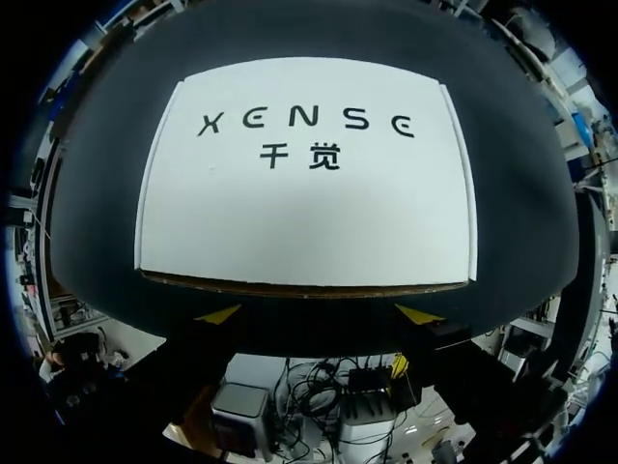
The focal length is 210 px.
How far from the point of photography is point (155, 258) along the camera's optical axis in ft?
0.276

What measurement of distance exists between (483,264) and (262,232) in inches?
6.94

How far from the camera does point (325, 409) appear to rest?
28.53 inches

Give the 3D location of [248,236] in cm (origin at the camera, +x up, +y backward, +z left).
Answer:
(0.1, -8.6, 3.1)

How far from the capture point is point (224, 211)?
8.6 centimetres

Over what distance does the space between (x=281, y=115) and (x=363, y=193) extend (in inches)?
2.30

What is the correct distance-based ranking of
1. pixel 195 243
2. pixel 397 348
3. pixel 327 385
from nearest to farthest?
pixel 195 243, pixel 397 348, pixel 327 385

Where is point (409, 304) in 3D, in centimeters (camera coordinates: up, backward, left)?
(-4.7, -13.0, -6.6)

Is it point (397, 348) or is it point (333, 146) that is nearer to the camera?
point (333, 146)

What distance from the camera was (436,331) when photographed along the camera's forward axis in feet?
0.221

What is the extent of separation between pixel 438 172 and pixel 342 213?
0.202 feet

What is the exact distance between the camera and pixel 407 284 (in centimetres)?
8.9

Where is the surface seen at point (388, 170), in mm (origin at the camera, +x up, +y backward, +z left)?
(33, -91, -34)

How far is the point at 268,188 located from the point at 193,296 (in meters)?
0.103

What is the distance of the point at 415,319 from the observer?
8.4 cm

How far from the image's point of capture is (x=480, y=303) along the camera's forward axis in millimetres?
131

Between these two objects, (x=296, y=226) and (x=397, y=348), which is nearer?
(x=296, y=226)

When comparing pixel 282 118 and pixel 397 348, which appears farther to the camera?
pixel 397 348

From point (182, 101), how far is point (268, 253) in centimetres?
11.9

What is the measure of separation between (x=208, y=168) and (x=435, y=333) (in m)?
0.128

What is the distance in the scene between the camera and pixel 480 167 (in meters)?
0.139

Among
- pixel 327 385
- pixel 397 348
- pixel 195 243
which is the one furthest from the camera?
pixel 327 385

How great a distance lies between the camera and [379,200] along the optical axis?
9.0 centimetres
